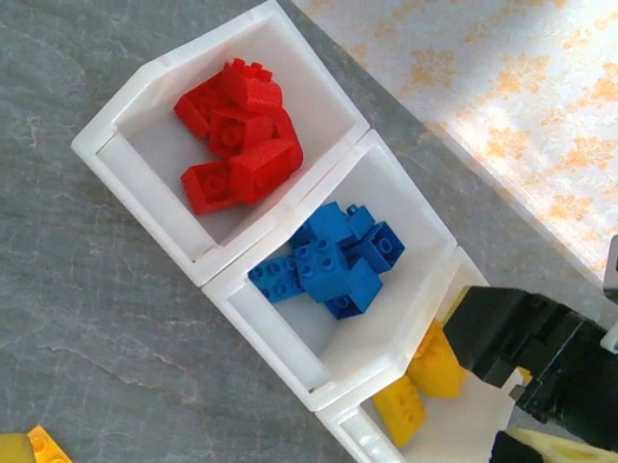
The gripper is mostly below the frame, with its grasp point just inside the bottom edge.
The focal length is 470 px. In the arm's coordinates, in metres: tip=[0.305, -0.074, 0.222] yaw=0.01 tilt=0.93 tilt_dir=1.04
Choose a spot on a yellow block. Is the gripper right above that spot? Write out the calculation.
Yellow block: at (399, 405)
Spot straight below the gripper: (55, 441)
Error right in the picture ≈ 0.263 m
Error up in the picture ≈ 0.023 m
Picture right, in the arm's axes = (cos(yaw), sin(yaw)) = (cos(0.01), sin(0.01)) = (1.000, 0.010)
Picture up, in the arm's axes = (-sin(yaw), cos(yaw)) = (-0.010, 1.000)
Move = error right * picture right + error up * picture up = 0.263 * (1.000, 0.010) + 0.023 * (-0.010, 1.000) = (0.263, 0.026) m
Goal = tip + move = (0.305, -0.074) + (0.263, 0.026) = (0.568, -0.048) m
Length of the move = sqrt(0.263^2 + 0.026^2) = 0.264 m
Lined up (within 0.02 m)? 0.264 >= 0.02, so no
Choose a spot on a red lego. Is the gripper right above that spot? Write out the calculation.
Red lego: at (237, 129)
Spot straight below the gripper: (55, 441)
Error right in the picture ≈ 0.093 m
Error up in the picture ≈ 0.214 m
Picture right, in the arm's axes = (cos(yaw), sin(yaw)) = (cos(0.01), sin(0.01)) = (1.000, 0.010)
Picture up, in the arm's axes = (-sin(yaw), cos(yaw)) = (-0.010, 1.000)
Move = error right * picture right + error up * picture up = 0.093 * (1.000, 0.010) + 0.214 * (-0.010, 1.000) = (0.091, 0.215) m
Goal = tip + move = (0.305, -0.074) + (0.091, 0.215) = (0.396, 0.141) m
Length of the move = sqrt(0.091^2 + 0.215^2) = 0.233 m
Lined up (within 0.02 m)? 0.233 >= 0.02, so no
